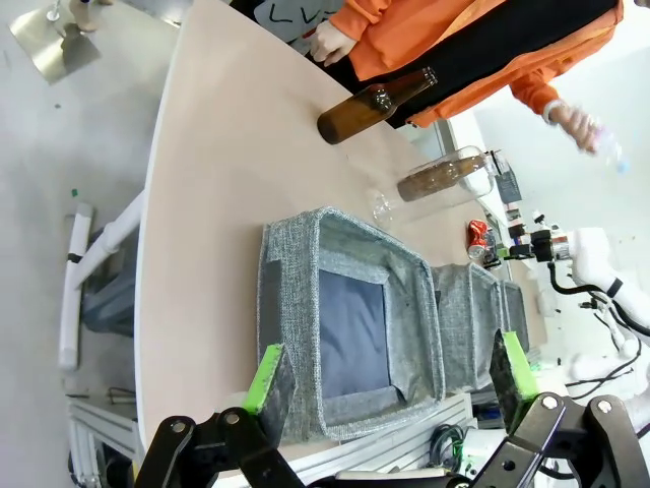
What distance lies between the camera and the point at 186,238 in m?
0.33

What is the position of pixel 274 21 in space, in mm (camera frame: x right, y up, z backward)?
(-178, 804, -1121)

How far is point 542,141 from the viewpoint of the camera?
260.9 cm

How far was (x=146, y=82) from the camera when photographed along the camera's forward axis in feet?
4.09

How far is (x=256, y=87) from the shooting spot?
464 mm

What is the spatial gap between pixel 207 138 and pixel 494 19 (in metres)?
0.67

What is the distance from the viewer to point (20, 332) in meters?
0.72

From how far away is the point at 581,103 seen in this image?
2083 millimetres

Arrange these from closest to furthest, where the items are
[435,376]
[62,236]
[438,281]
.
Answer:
[435,376] → [438,281] → [62,236]

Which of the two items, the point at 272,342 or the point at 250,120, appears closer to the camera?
the point at 272,342

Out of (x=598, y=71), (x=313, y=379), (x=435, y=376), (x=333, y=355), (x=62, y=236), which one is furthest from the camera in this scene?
(x=598, y=71)

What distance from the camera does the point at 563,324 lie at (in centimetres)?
277.5

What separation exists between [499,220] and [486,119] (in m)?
1.19

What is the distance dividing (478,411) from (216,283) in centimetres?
215.2

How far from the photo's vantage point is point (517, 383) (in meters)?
0.10

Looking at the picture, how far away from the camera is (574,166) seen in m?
2.83

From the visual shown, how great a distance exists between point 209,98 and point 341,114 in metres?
0.21

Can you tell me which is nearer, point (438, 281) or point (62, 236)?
point (438, 281)

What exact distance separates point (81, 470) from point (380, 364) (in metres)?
0.80

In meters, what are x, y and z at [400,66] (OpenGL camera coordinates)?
(0.171, 0.413, -0.750)

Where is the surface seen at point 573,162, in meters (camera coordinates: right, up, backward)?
(2.283, 0.804, -2.779)

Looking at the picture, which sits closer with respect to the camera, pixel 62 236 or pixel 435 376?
pixel 435 376

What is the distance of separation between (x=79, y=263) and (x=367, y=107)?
0.85 metres
